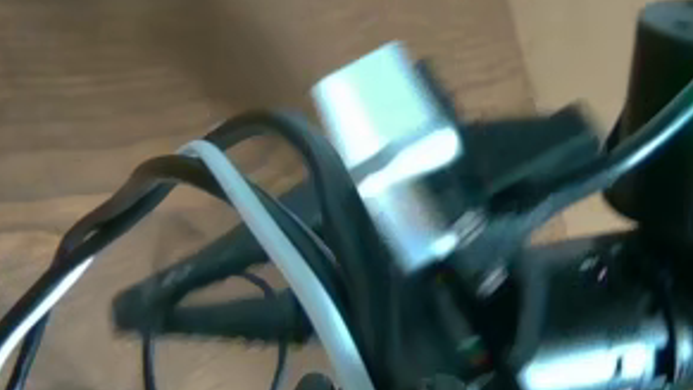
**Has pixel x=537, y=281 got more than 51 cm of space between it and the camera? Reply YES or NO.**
NO

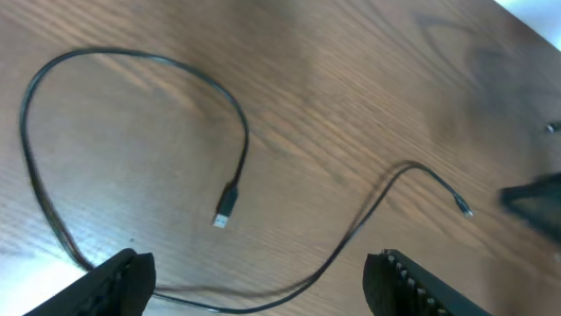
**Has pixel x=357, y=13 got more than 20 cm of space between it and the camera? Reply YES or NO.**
YES

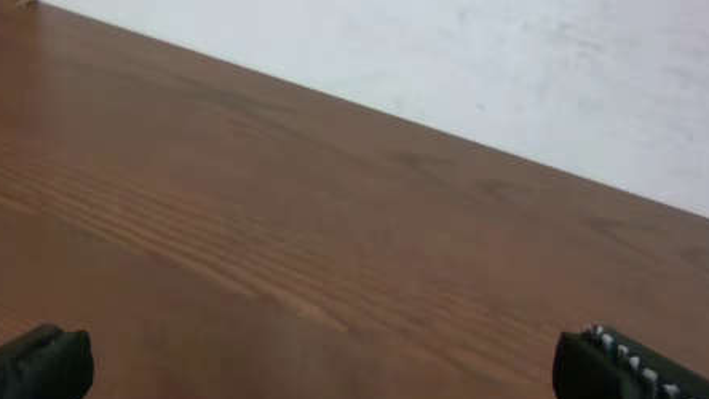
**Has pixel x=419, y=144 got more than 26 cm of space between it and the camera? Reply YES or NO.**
YES

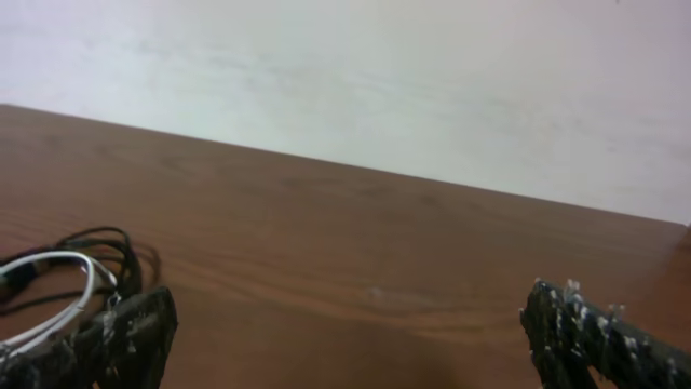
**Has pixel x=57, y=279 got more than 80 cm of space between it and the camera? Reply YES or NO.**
NO

